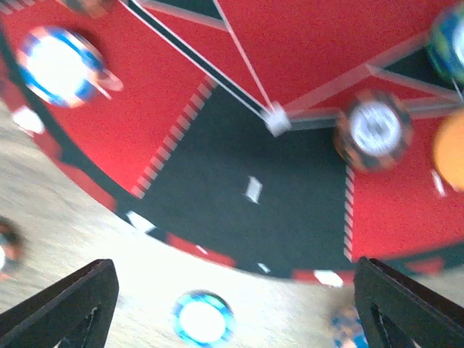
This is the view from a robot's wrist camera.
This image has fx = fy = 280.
Q1. A point one quarter of the way from the orange disc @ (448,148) toward the chip @ (204,317) lies on which side of the orange disc, right or left?
A1. left

Q2. In this photo, which edge of the chip @ (204,317) faces toward the orange disc: right or left?
A2. right

Q3. If you read the image row by row starting at the top edge, which of the orange disc or the chip @ (204,317) comes up first?
A3. the orange disc

